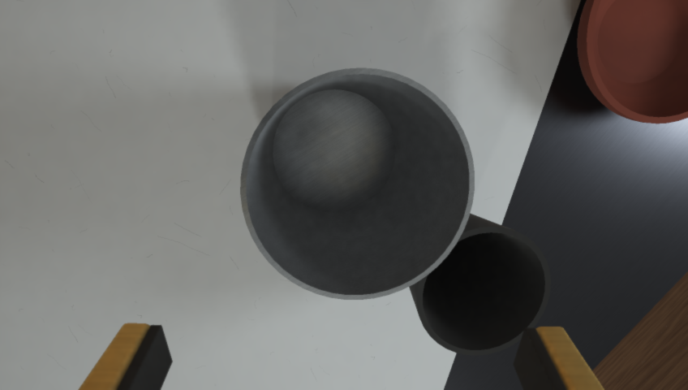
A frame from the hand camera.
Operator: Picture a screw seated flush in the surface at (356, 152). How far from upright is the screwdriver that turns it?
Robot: 0 deg
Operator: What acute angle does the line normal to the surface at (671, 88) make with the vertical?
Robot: 33 deg
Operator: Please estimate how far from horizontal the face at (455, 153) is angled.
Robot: 89 deg
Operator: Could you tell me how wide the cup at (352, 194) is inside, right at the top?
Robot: 8.7 cm
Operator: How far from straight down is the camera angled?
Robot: 14 deg
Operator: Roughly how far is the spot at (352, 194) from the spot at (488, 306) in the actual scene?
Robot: 10.9 cm
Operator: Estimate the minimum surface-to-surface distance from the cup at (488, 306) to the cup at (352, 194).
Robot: 0.9 cm
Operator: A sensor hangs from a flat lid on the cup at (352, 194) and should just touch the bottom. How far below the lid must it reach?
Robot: 11.8 cm
